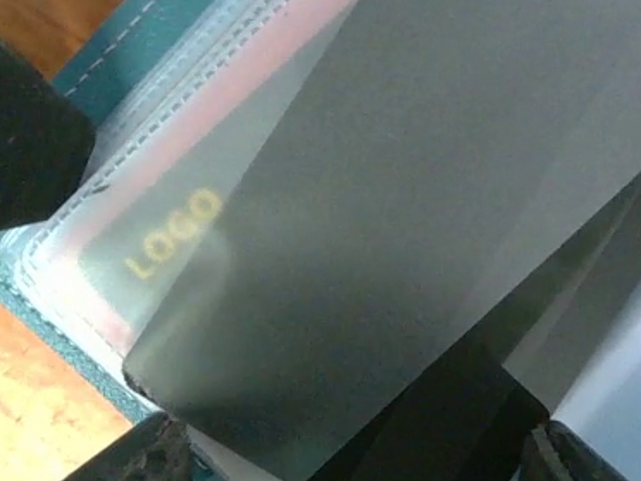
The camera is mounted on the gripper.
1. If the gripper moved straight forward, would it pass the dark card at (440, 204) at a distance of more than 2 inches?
No.
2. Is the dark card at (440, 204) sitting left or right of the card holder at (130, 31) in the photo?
Right.
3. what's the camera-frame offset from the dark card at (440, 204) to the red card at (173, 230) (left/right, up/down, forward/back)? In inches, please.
1.4 inches left / 0.1 inches down / 0.0 inches back.
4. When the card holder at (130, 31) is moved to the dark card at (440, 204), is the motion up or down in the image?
Down.
